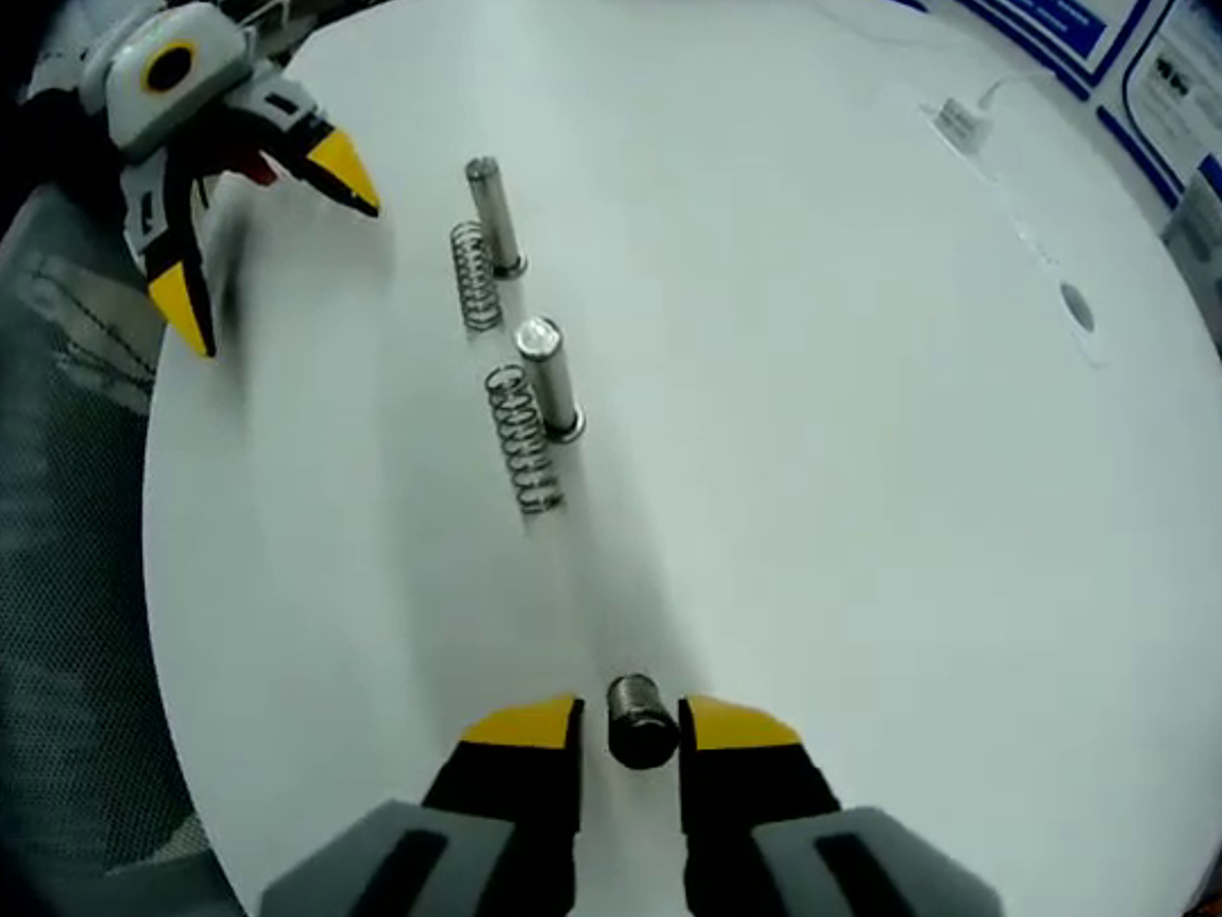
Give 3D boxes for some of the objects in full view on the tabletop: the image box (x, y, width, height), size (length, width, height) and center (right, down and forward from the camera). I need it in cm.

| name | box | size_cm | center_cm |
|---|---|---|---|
| silver metal pin | [514, 317, 70, 127] | [1.3, 1.2, 5.8] | [-1.7, -2.0, 14.2] |
| silver metal pin | [466, 156, 61, 122] | [1.2, 1.2, 5.9] | [-4.4, -8.8, 16.3] |

